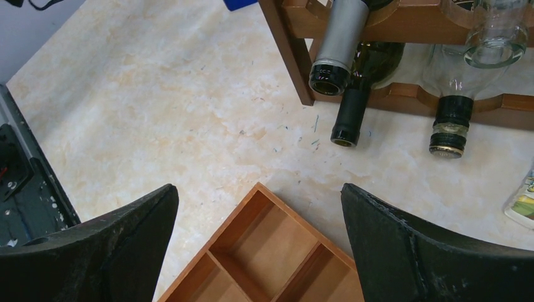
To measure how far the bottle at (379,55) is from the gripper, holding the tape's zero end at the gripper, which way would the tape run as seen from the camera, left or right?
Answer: right
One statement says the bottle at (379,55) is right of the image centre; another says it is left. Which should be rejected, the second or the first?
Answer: the second
